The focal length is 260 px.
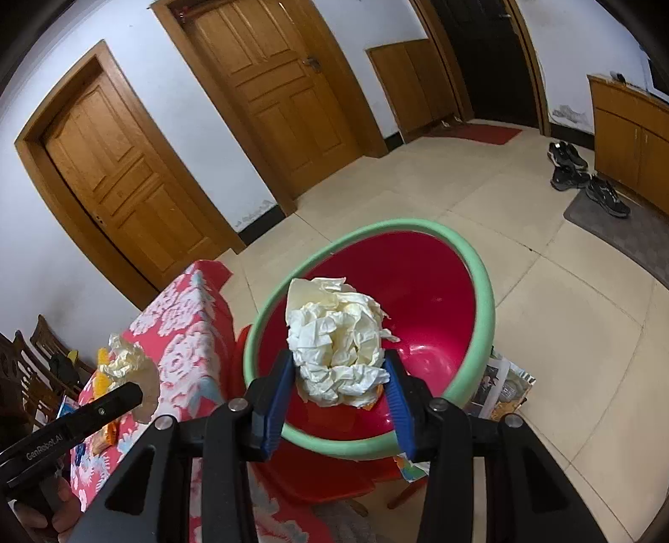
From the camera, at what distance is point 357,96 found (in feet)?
5.29

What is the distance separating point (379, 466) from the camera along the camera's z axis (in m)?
0.31

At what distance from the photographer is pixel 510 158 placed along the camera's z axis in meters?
1.23

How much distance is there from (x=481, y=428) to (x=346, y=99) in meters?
2.17

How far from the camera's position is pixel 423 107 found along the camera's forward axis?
1833 mm

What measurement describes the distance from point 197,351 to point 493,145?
6.483 ft

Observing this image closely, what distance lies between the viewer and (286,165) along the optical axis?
6.161ft

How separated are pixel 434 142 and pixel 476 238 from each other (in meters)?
1.26

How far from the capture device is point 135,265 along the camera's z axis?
1679mm

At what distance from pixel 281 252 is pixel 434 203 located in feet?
2.96

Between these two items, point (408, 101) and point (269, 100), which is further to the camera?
point (408, 101)

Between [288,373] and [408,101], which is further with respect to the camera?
[408,101]

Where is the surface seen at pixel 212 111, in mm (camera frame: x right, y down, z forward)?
(-764, -1024, 1277)

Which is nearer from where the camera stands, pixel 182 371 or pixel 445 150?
pixel 182 371

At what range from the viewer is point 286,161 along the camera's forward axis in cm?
186.0

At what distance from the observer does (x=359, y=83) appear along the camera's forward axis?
5.168 feet

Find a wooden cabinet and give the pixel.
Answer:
(632,137)

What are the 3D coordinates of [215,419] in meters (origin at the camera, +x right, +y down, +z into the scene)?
(-0.038, 0.046, 0.066)
